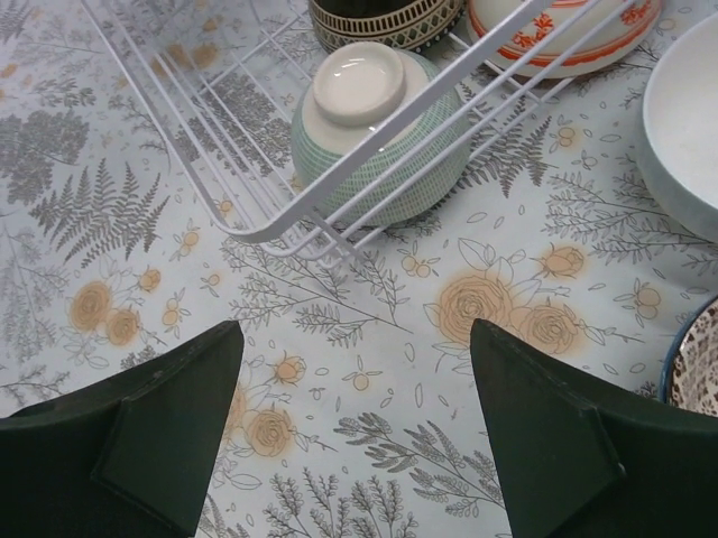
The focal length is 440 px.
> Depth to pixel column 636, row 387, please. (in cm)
21.5 cm
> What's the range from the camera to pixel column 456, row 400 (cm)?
23.9 cm
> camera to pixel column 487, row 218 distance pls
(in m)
0.266 m
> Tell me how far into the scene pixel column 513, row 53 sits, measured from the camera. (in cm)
26.0 cm
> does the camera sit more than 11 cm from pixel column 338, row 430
Yes
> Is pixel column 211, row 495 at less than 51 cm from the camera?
Yes
